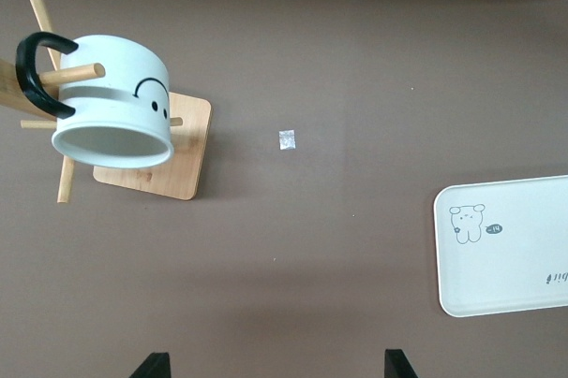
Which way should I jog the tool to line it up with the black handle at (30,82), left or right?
left

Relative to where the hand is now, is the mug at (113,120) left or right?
left

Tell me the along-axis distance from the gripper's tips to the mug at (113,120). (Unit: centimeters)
12.6

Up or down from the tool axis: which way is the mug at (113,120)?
up

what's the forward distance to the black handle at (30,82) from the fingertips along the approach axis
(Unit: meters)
0.101

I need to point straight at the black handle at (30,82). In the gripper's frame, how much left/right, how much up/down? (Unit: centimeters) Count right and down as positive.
-18.1, -15.2

